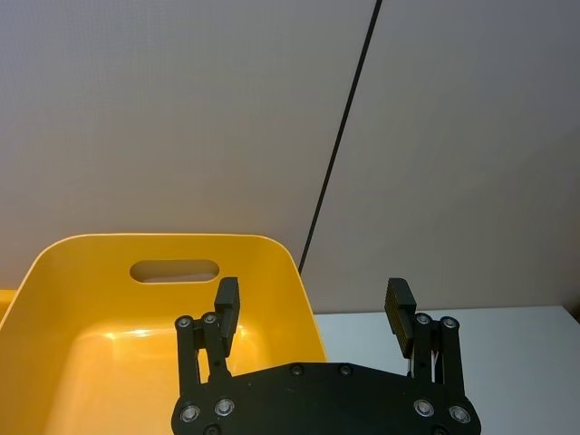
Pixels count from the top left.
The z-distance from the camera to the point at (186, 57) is 22.7cm.
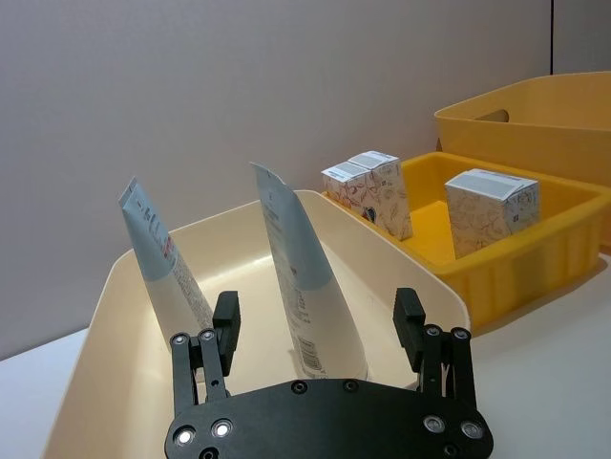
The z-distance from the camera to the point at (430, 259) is 40.5cm.
